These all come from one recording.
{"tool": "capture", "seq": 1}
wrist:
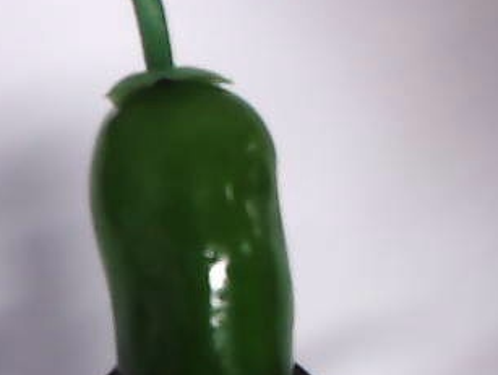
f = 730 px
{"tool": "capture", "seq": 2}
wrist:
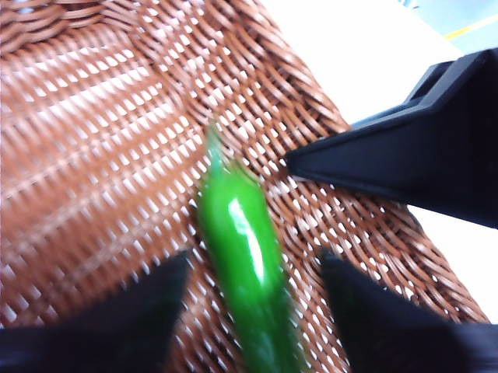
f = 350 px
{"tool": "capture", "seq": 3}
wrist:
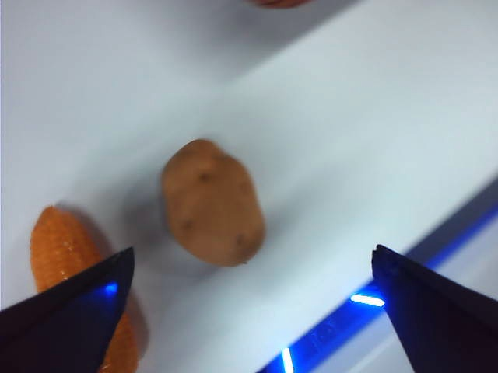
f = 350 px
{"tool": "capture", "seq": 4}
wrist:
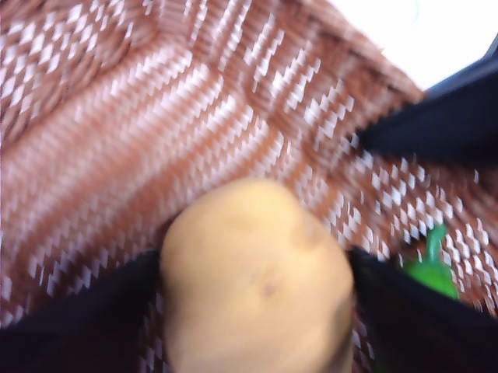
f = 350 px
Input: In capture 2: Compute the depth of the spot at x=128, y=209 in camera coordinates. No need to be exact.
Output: 0.14 metres.
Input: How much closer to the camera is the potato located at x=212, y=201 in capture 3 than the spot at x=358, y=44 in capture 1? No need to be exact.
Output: 0.04 metres.
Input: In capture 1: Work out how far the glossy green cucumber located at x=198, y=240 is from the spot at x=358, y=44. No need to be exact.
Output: 0.18 metres.
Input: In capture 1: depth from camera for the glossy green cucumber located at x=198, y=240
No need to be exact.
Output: 0.10 metres.
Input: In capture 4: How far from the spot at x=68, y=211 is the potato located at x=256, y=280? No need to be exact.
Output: 0.11 metres.
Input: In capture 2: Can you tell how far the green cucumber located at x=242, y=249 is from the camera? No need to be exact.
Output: 0.14 metres.
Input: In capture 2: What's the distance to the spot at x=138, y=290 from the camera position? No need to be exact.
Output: 0.10 metres.
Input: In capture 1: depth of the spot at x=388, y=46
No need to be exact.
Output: 0.27 metres.
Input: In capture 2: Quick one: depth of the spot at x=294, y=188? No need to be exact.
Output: 0.18 metres.
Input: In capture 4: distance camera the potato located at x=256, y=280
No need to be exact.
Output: 0.10 metres.
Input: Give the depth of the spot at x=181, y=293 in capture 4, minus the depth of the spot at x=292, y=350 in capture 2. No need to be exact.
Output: -0.04 metres.
